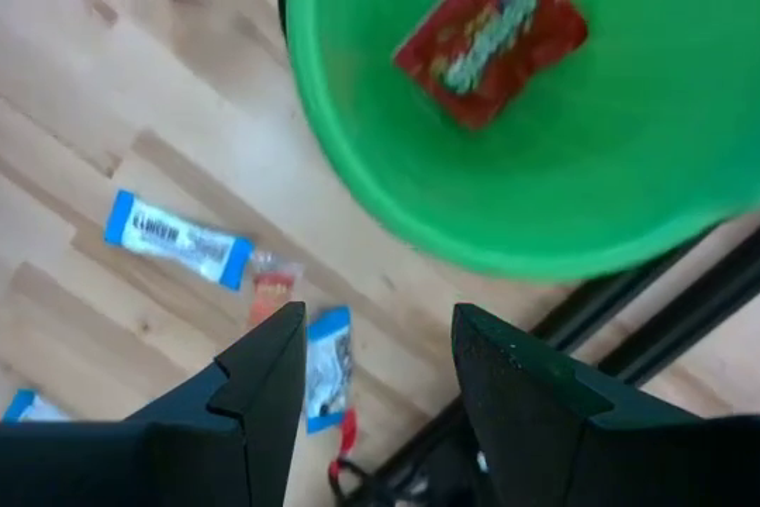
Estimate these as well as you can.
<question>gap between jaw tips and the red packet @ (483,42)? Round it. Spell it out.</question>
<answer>twenty centimetres</answer>
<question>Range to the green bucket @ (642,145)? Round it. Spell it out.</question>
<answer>nineteen centimetres</answer>
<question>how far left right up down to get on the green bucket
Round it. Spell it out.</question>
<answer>right: eleven centimetres, then up: three centimetres</answer>
